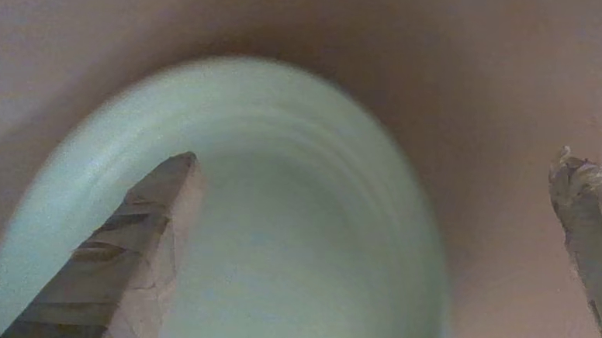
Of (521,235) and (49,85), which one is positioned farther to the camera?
(49,85)

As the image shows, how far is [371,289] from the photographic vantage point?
0.593 feet

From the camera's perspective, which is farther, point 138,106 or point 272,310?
point 138,106

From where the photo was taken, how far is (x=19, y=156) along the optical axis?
0.30 m

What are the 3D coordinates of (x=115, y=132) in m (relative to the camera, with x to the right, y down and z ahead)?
(-0.086, -0.017, 0.243)

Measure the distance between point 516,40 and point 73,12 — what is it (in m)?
0.22

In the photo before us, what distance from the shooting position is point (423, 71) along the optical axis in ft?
0.67

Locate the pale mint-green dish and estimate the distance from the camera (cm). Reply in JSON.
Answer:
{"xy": [276, 289], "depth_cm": 19.7}

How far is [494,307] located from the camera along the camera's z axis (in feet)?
0.53

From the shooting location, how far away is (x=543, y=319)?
0.15 metres

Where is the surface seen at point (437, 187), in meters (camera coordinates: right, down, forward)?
(0.051, 0.007, 0.182)

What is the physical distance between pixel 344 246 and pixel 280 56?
100 millimetres

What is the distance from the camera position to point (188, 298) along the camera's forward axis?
0.21 meters

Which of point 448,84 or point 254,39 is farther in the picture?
point 254,39

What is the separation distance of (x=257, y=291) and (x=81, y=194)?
0.351ft

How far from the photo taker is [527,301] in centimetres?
15.8

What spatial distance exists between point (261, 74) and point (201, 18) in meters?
0.08

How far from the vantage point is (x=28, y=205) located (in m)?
0.25
